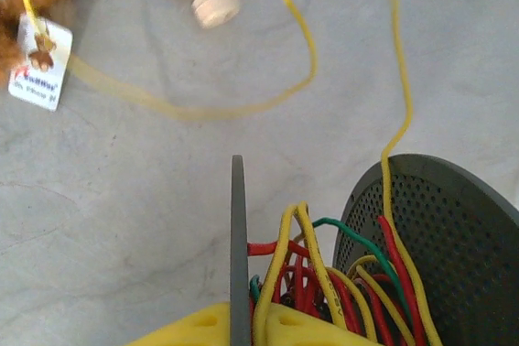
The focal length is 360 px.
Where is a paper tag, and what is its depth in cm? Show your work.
Location: (37, 80)
Opposite edges: (33, 102), (48, 20)
Span in the image = √((48 - 33)² + (102 - 20)²) = 83 px
Actual span ≈ 5.4 cm
Depth = focal length · actual span / span in the image = 360 · 5.4 / 83 = 23.4 cm
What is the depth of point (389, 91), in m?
0.32
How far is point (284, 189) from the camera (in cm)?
28.6
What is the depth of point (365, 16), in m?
0.31
